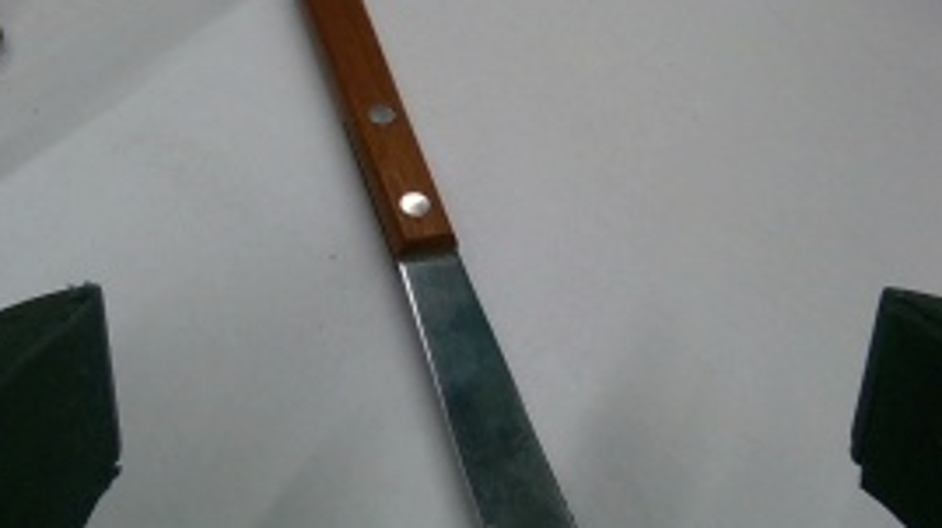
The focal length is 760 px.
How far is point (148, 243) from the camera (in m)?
0.155
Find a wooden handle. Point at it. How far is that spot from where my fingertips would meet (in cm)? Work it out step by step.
Where the fingertips would meet: at (486, 305), depth ≈ 11.2 cm
Wooden handle: at (376, 127), depth ≈ 16.8 cm
Ahead = object depth − fingertip depth = 16.8 − 11.2 = 5.6 cm
Right of the fingertips ≈ -1.9 cm
Down from the fingertips ≈ -3.6 cm
Total distance = √(ahead² + right² + down²) = √(5.6² + (-1.9)² + (-3.6)²) = 6.9 cm
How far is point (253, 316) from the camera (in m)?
0.147
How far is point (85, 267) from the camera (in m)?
0.150
